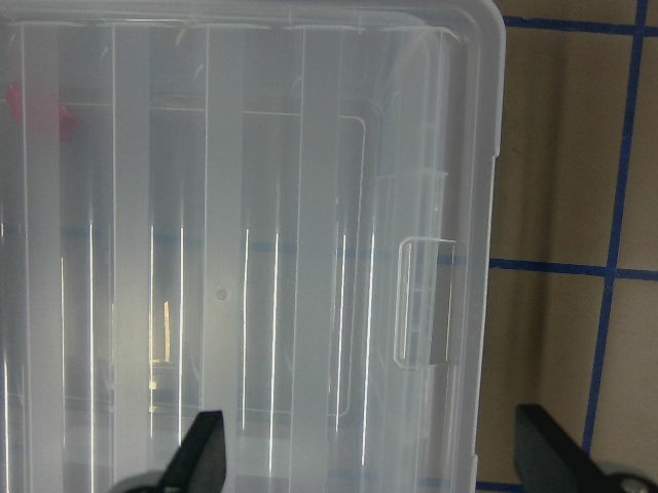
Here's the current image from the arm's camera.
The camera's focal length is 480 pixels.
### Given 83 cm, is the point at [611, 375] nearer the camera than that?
yes

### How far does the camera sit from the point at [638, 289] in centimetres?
48.9

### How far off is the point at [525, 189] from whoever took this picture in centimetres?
48.1

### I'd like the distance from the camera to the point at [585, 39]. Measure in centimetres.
46.8

